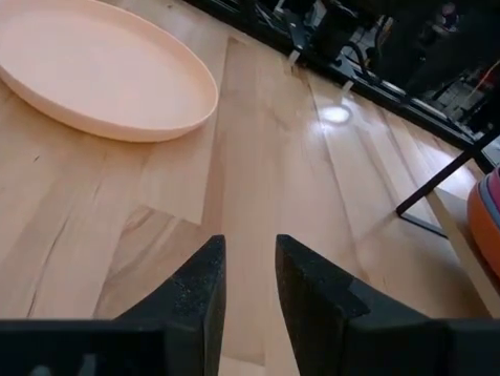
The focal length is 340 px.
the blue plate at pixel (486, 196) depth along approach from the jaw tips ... 14.3 cm
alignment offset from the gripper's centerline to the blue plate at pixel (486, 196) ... 19.2 cm right, then 4.0 cm down
